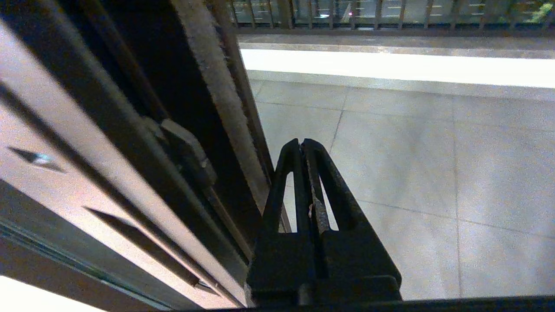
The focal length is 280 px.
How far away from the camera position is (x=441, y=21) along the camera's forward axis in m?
1.41

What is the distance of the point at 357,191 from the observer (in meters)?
1.23

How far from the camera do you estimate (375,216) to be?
115.3cm

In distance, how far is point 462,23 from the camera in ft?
4.56

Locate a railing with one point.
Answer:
(390,13)

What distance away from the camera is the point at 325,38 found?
63.41 inches

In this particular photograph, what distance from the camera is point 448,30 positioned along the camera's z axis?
4.633 ft

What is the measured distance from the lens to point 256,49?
1661mm

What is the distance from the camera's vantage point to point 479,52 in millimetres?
1342
